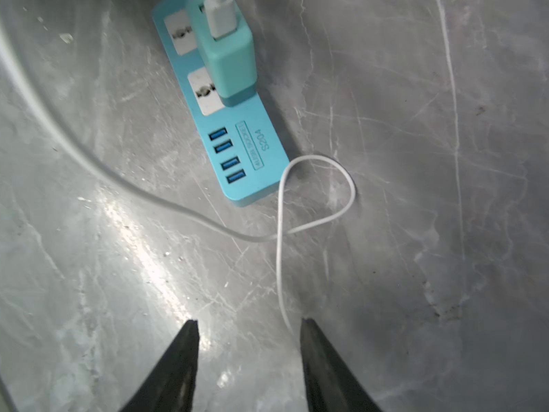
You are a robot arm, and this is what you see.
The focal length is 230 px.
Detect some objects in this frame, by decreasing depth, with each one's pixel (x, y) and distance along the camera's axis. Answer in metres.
- blue power strip: [248, 158]; 0.159 m
- teal charger: [229, 60]; 0.124 m

